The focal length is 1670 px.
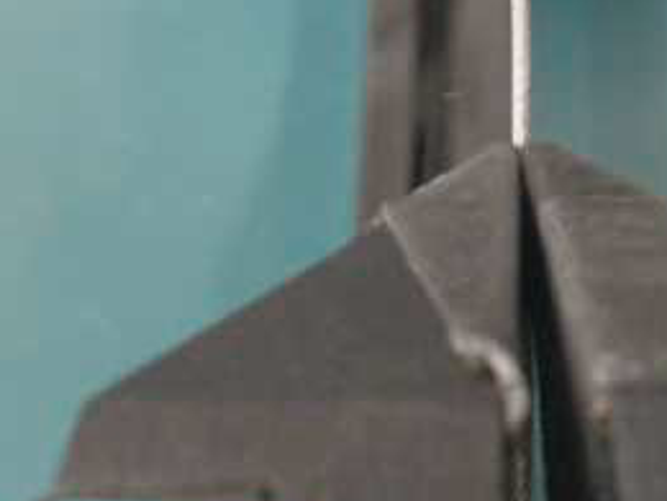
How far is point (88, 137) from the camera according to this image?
0.844 feet

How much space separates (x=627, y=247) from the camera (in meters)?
0.111

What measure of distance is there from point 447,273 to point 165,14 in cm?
17.0

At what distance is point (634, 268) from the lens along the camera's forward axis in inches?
4.21

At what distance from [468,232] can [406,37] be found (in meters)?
0.103

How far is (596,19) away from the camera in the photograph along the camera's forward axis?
0.266 metres

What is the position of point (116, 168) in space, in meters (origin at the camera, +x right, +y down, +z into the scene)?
(-0.032, -0.012, 0.254)

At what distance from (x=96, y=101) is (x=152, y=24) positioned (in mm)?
17

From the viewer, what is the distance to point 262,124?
10.13 inches

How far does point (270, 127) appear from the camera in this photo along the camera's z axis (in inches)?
10.11

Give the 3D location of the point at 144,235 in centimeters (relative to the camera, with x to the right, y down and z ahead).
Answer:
(-2.7, -0.2, 24.7)

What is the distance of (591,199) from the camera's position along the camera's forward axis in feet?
0.407

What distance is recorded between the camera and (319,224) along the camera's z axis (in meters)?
0.247

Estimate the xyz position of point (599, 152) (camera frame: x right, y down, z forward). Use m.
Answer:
(0.040, -0.015, 0.251)

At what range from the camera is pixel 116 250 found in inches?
9.69
